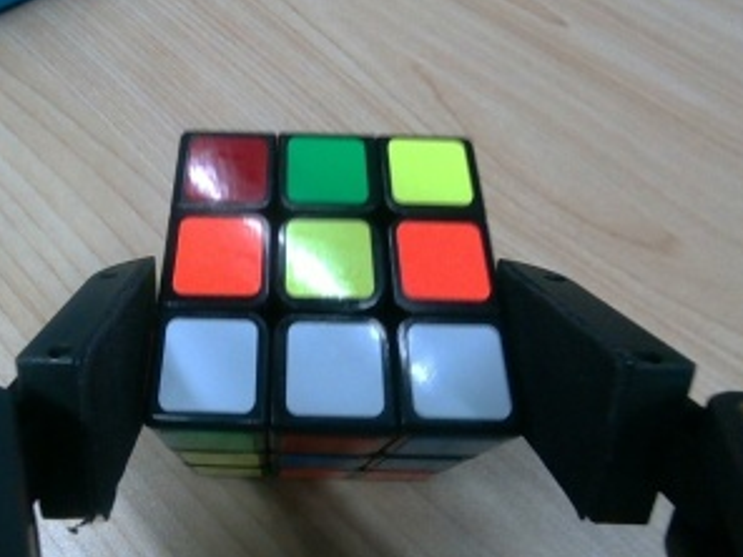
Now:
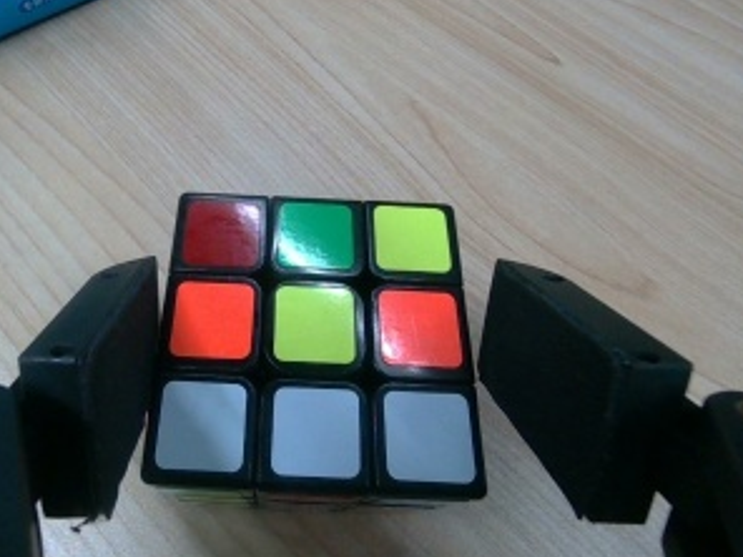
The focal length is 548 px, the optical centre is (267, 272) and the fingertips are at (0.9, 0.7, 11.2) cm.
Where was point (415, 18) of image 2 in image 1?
out of view
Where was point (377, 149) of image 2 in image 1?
[382, 112]
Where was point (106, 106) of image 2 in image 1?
[101, 78]
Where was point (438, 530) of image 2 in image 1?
[462, 498]
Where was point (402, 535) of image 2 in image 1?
[426, 503]
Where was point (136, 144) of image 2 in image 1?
[133, 114]
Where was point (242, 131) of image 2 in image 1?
[242, 99]
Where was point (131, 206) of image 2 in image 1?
[129, 176]
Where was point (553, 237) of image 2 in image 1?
[568, 195]
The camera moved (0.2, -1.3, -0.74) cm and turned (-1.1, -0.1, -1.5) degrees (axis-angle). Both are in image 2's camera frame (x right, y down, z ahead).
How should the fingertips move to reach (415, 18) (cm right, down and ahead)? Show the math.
Match in image 1: out of view, so can't triangulate
Depth by eye ≈ 21.6 cm
Right of the camera = (x - centre x) × depth / focal length = (415 - 267) × 21.6 / 548 = 5.8 cm
Down from the camera = (y - centre y) × depth / focal length = (18 - 272) × 21.6 / 548 = -10.0 cm
From the fingertips = (right, down, depth) - fingertips = (5.8, -10.0, 21.6) - (0.9, 0.7, 11.2) = (4.9, -10.7, 10.4) cm
Is that point where the fingertips would close? no
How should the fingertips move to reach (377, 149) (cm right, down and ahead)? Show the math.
Match in image 1: (382, 112)
Lens distortion: small
With the camera's turn undone = (382, 112) rotated by (1.1, 0.1, 1.5) degrees = (388, 104)
Shift in y = 104 - 149 = -45 px
Pixels from centre = 104 - 272 = -168 px
Depth = (focal length × move down - pixels from centre × move ahead) / shift = (548 × (-1.3) - (-168) × (-0.74)) / (-45) = (-712.4 - 124.32) / (-45) = -836.72 / (-45) = 18.6 cm
Right of the camera = (x - centre x) × depth / focal length = (377 - 267) × 18.6 / 548 = 3.7 cm
Down from the camera = (y - centre y) × depth / focal length = (149 - 272) × 18.6 / 548 = -4.2 cm
From the fingertips = (right, down, depth) - fingertips = (3.7, -4.2, 18.6) - (0.9, 0.7, 11.2) = (2.8, -4.9, 7.4) cm
Is that point where the fingertips would close? no
